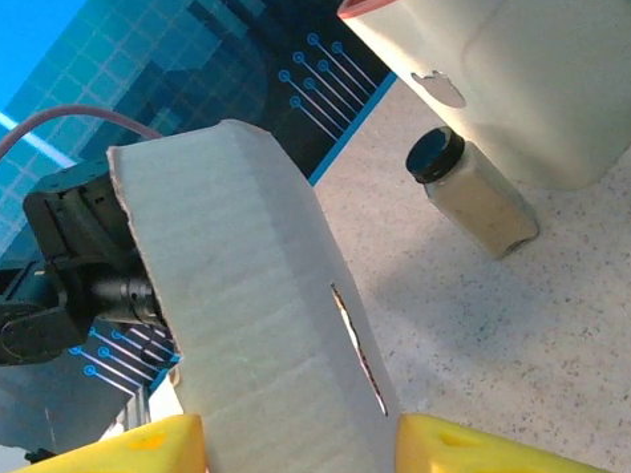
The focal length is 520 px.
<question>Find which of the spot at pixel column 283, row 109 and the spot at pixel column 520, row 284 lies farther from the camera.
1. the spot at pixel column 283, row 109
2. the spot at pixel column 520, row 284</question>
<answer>1</answer>
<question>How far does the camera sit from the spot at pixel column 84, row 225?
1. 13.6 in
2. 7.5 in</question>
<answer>1</answer>
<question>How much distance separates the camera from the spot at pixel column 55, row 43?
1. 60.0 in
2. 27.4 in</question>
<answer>2</answer>
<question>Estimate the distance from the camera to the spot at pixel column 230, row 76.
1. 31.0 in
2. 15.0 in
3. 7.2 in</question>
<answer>1</answer>
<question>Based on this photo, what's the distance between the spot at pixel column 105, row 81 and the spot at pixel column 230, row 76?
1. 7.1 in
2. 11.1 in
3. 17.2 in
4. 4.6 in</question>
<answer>1</answer>
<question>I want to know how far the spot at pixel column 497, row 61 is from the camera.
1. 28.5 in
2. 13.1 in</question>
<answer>2</answer>
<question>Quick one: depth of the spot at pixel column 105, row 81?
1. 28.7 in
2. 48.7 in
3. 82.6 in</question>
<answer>1</answer>
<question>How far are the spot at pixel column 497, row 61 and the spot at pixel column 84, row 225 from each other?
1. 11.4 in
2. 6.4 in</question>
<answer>1</answer>
